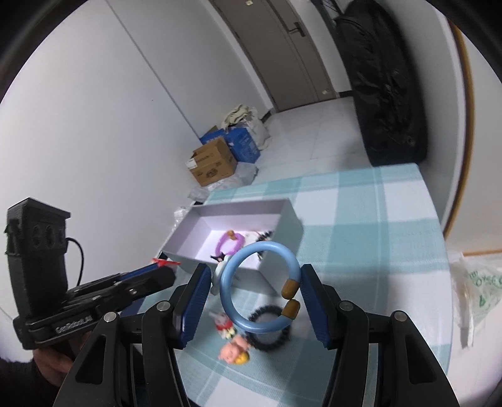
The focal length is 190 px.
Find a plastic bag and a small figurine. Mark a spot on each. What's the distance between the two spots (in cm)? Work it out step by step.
Plastic bag: at (244, 174), depth ≈ 122.9 cm
Small figurine: at (234, 352), depth ≈ 15.6 cm
Offset across the image ≈ 41.4 cm
Depth offset = 122.9 - 15.6 = 107.3 cm
Distance = sqrt(offset across the image^2 + depth offset^2) = sqrt(41.4^2 + 107.3^2) = 115.0 cm
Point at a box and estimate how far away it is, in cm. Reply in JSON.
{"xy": [211, 163], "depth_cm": 115.7}
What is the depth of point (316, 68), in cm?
167.3
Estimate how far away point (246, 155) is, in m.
1.391
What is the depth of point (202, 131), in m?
1.390
